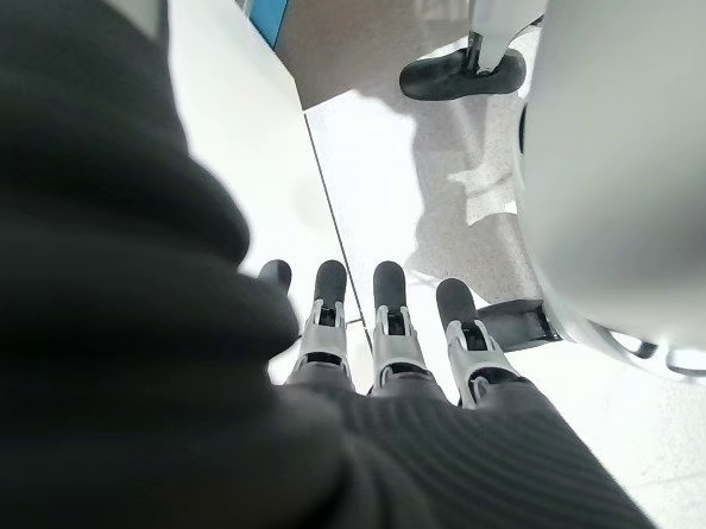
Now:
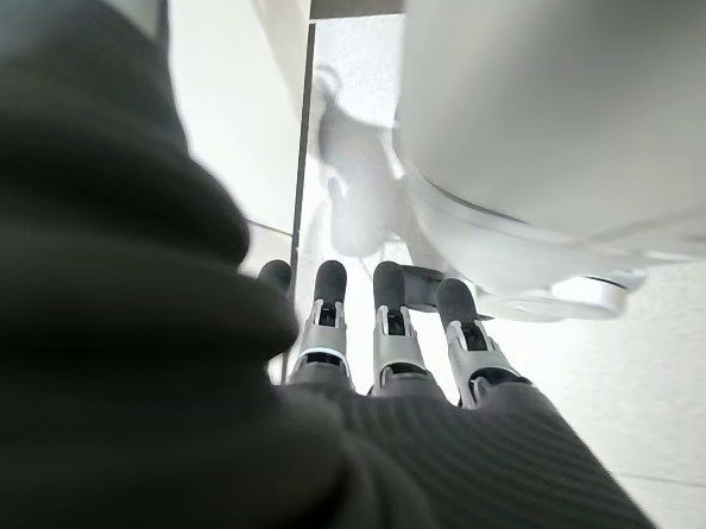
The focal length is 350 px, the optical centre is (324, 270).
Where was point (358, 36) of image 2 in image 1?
[351, 108]
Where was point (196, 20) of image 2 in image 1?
[232, 156]
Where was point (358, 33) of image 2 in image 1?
[350, 106]
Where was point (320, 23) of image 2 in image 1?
[310, 111]
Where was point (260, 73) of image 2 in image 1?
[288, 175]
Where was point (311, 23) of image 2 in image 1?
[304, 113]
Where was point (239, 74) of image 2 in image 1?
[274, 185]
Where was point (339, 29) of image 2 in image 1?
[328, 109]
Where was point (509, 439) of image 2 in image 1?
on the gripper
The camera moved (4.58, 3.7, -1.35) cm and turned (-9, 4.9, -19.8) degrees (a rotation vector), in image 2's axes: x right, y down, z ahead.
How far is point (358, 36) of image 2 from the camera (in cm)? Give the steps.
Match in image 1: (351, 108)
Lens distortion: small
With the camera's turn undone = (351, 108) rotated by (9, -4.9, 19.8) degrees = (390, 54)
Disparity in x = 390 − 358 = 32 px
Pixels from centre = 390 − 324 = 66 px
Depth = (focal length × move right − pixels from centre × move ahead) ÷ disparity = (350 × 4.58 − 66 × (-1.35)) ÷ 32 = (1603 − (-89.1)) ÷ 32 = 1692.1 ÷ 32 = 52.9 cm
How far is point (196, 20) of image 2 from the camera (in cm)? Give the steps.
Match in image 1: (232, 156)
Lens distortion: small
With the camera's turn undone = (232, 156) rotated by (9, -4.9, 19.8) degrees = (251, 56)
Disparity in x = 251 − 196 = 55 px
Pixels from centre = 251 − 324 = -73 px
Depth = (focal length × move right − pixels from centre × move ahead) ÷ disparity = (350 × 4.58 − (-73) × (-1.35)) ÷ 55 = (1603 − 98.55) ÷ 55 = 1504.45 ÷ 55 = 27.4 cm
